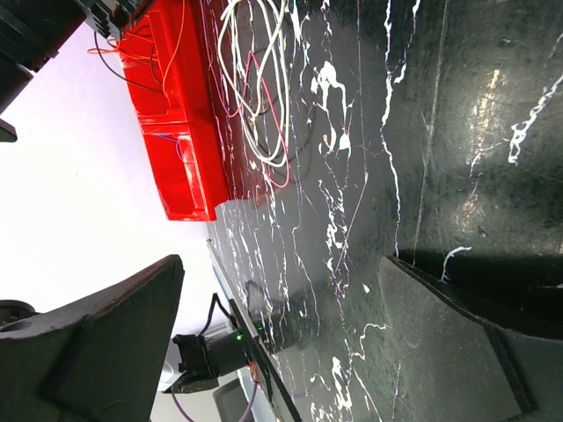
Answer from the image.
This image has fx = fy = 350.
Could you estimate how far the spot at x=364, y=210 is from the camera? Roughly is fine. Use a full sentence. Along the camera's viewing axis, the spot at x=364, y=210 is 6 in out.
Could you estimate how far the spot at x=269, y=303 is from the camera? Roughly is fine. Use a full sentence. Along the camera's viewing axis, the spot at x=269, y=303 is 15 in out.
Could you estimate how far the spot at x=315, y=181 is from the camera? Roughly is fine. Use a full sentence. Along the camera's viewing axis, the spot at x=315, y=181 is 8 in out.
